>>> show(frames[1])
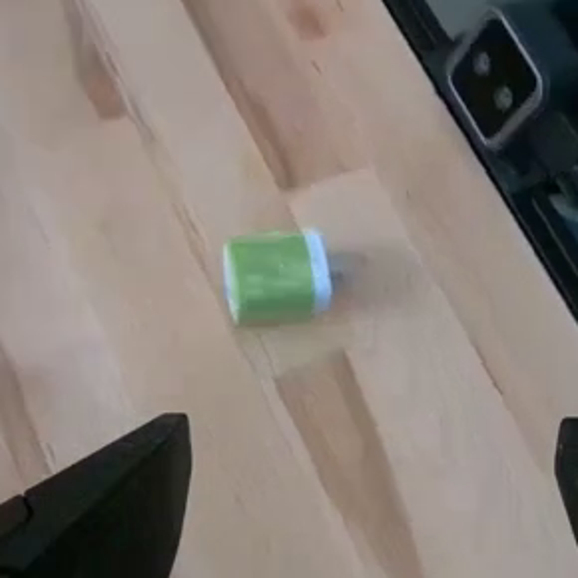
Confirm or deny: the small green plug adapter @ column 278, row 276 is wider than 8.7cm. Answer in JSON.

{"value": false}

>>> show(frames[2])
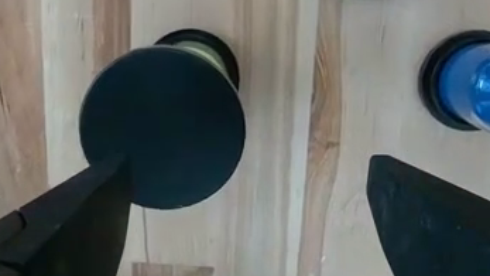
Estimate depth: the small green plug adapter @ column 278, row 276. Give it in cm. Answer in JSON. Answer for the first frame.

{"value_cm": 22.9}

